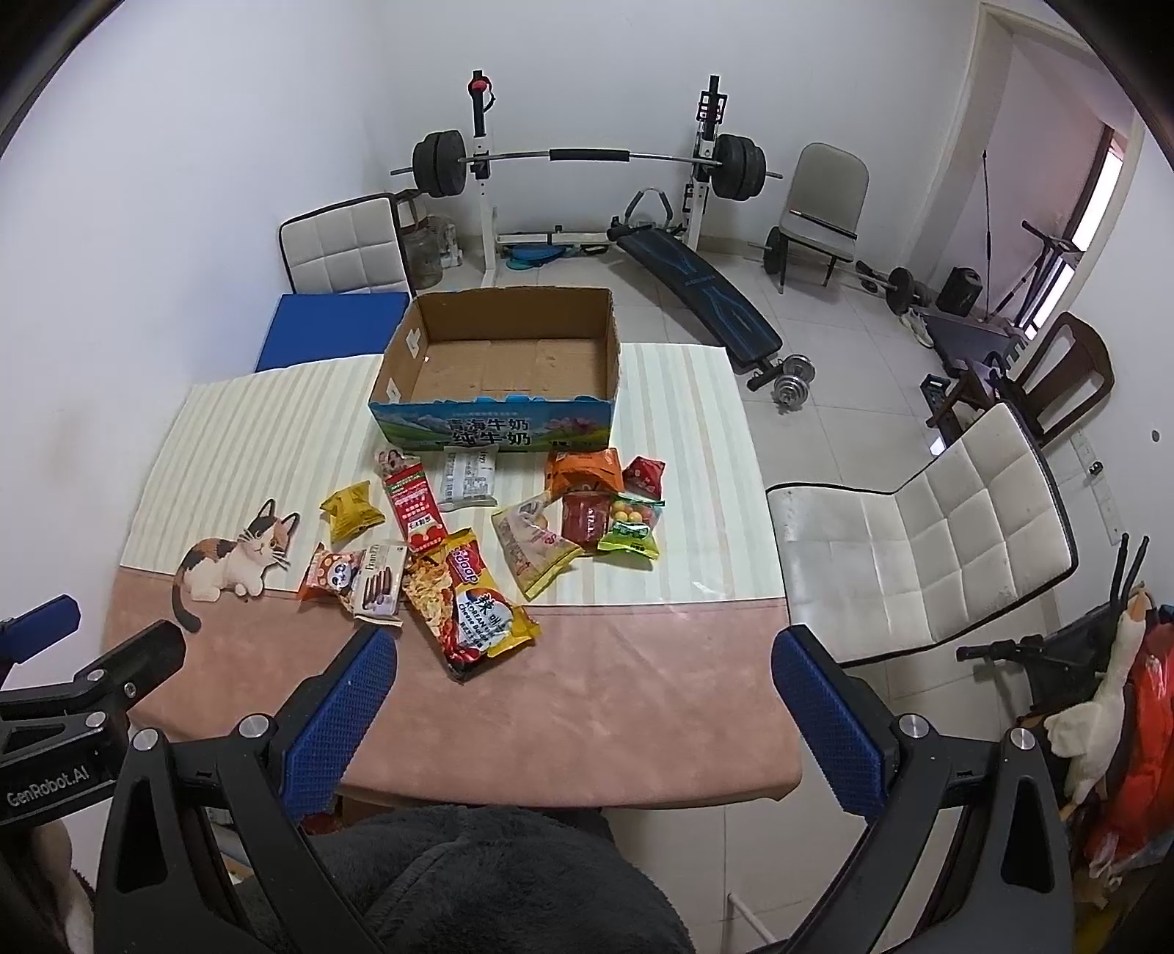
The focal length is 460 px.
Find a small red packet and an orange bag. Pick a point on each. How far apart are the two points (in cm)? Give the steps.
Small red packet: pixel (642, 475), depth ≈ 57.9 cm
Orange bag: pixel (569, 472), depth ≈ 56.7 cm
Difference across the image ≈ 9.3 cm
Depth difference = 57.9 − 56.7 = 1.2 cm
Straight-line distance = √(difference across the image² + depth difference²) = √(9.3² + 1.2²) = 9.4 cm
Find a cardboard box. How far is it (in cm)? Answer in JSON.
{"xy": [511, 369], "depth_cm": 69.0}
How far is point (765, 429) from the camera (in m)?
1.517
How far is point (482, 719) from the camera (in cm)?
44.0
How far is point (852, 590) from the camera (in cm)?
79.2
